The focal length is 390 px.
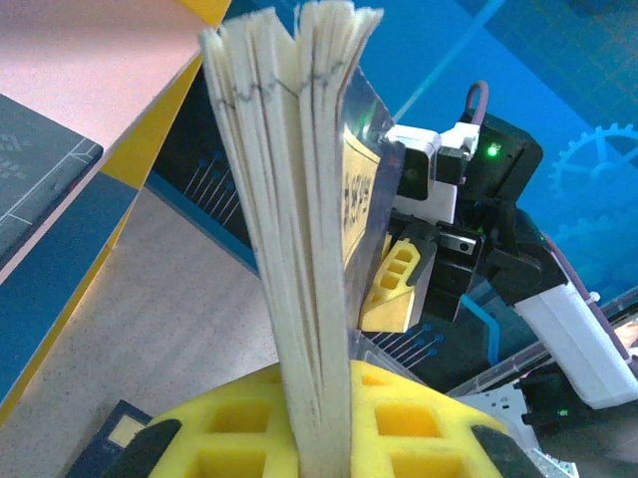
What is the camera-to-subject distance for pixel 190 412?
65mm

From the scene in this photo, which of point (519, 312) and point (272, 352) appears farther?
point (272, 352)

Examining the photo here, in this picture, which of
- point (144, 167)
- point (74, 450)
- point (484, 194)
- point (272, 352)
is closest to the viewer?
point (484, 194)

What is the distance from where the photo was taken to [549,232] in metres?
0.665

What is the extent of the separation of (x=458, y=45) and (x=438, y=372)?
67.3 centimetres

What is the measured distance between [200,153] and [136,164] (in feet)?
0.858

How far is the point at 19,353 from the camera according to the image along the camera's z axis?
356 mm

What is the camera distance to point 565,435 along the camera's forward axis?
0.429 meters

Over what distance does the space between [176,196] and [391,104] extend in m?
0.490

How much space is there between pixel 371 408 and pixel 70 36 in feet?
1.027

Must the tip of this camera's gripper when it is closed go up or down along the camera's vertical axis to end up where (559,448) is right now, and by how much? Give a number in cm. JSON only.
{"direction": "down", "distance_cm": 20.8}

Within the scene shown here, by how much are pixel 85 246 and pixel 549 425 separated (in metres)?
0.587

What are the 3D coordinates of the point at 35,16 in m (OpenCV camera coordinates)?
(-0.186, -0.146, 0.252)

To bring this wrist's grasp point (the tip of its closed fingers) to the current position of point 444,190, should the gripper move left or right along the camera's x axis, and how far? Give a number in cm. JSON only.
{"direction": "right", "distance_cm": 8.3}

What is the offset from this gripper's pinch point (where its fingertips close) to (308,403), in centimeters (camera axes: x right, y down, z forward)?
(-0.3, -0.9, -3.4)

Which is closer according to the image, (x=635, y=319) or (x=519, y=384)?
(x=519, y=384)

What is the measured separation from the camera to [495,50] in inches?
22.39

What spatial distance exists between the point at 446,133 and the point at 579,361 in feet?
0.993

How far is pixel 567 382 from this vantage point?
0.443 m

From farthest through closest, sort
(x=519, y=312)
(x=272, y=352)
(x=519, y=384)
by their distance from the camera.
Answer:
(x=272, y=352) > (x=519, y=384) > (x=519, y=312)

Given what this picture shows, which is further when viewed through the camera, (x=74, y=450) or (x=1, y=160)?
(x=74, y=450)

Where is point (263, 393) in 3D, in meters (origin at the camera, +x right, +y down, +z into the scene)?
(-0.010, 0.029, 0.071)

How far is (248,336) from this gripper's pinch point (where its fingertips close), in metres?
0.642

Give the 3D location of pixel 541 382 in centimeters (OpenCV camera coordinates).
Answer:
(27.3, 17.7, 47.1)

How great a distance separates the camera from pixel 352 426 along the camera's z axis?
0.063 m

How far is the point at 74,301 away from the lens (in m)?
0.533

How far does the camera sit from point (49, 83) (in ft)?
0.719
